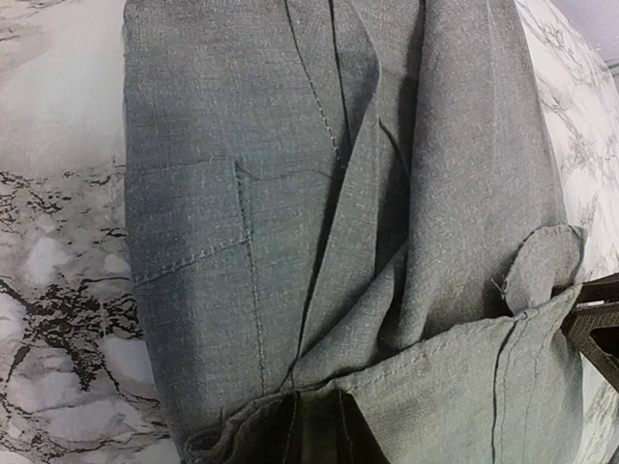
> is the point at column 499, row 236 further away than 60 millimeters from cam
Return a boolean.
true
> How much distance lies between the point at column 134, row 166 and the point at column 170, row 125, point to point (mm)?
roughly 16 millimeters
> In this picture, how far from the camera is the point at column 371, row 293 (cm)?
roughly 10 centimeters
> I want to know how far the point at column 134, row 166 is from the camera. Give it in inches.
roughly 3 inches
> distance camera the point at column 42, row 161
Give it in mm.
roughly 71 millimeters
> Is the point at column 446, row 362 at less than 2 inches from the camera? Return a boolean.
false
